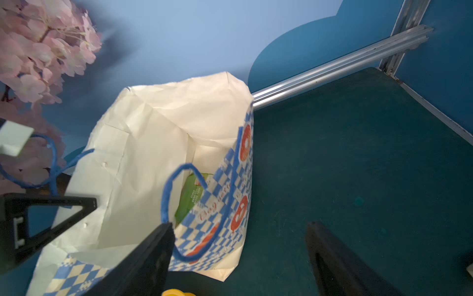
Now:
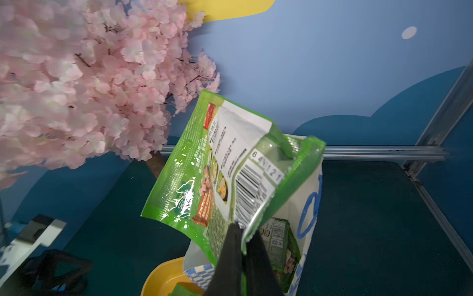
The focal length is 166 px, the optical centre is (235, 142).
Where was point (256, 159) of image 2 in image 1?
moved
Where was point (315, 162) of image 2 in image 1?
moved
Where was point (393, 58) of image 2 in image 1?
out of view
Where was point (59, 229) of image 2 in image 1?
out of view
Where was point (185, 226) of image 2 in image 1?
moved
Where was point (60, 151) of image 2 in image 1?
out of view
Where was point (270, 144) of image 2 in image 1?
moved
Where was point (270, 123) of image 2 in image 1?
moved
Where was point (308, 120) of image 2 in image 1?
[258, 49]
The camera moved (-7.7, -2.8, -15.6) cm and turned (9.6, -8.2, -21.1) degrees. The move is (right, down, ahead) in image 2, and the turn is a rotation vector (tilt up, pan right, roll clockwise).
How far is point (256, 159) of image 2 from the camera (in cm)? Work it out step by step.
In image 1: it moved, so can't triangulate
Estimated depth ~ 9.1 cm
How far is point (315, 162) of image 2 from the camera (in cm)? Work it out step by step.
In image 1: it moved, so can't triangulate
Estimated depth ~ 8.0 cm
